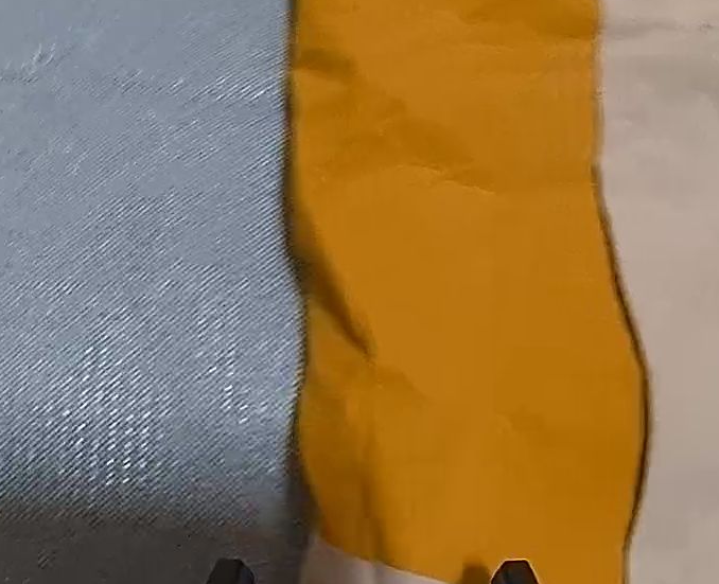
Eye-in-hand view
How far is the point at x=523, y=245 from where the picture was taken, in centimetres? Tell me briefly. The range from the camera to the point at x=523, y=245 is 16.3 cm.
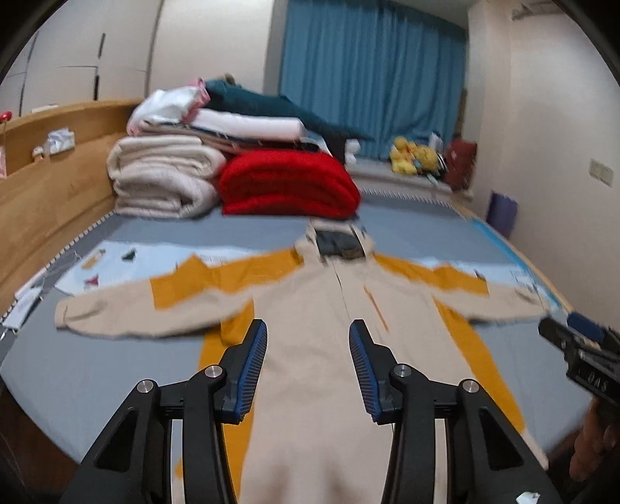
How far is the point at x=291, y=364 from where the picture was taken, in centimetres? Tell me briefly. The range from the camera to the point at x=291, y=364 is 37.5 cm.
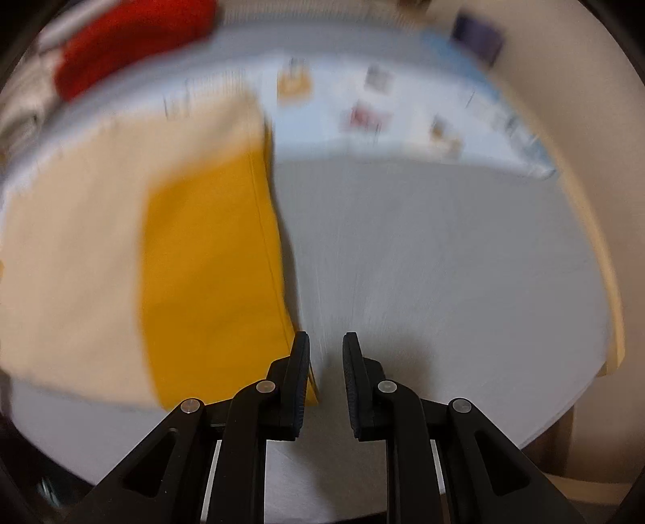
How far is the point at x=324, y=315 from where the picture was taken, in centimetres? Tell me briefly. The range from the camera to the point at x=324, y=315 is 21.0 cm.
